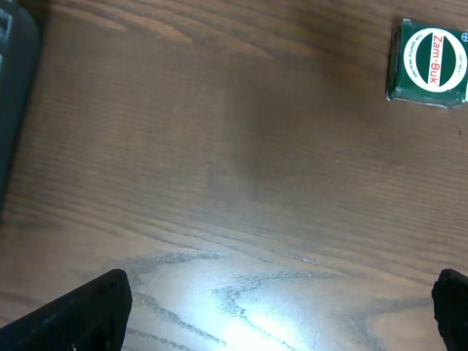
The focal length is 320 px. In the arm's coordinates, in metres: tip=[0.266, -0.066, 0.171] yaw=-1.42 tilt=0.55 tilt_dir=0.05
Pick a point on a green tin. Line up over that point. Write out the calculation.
Green tin: at (429, 58)
Going straight down, the gripper lands at: (266, 233)
Error right in the image ≈ 0.135 m
Error up in the image ≈ 0.148 m
Image right, in the arm's axes = (cos(yaw), sin(yaw)) = (cos(-1.42), sin(-1.42)) = (0.150, -0.989)
Image up, in the arm's axes = (-sin(yaw), cos(yaw)) = (0.989, 0.150)
Move = error right × image right + error up × image up = 0.135 × (0.150, -0.989) + 0.148 × (0.989, 0.150) = (0.167, -0.111) m
Goal = tip + move = (0.266, -0.066) + (0.167, -0.111) = (0.433, -0.177) m
Length of the move = √(0.167² + (-0.111)²) = 0.201 m
Lined up before moving (within 0.02 m)? 0.201 ≥ 0.02, so no
